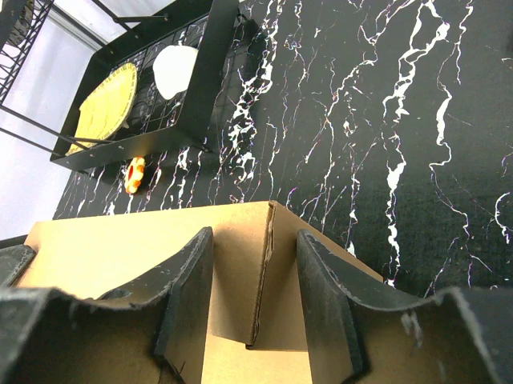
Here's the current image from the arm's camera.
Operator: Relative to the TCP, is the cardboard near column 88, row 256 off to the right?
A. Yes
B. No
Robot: B. No
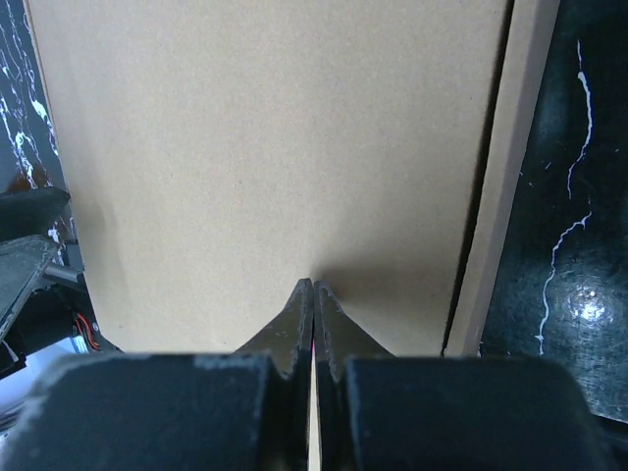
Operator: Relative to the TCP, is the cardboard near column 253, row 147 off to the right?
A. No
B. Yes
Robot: A. No
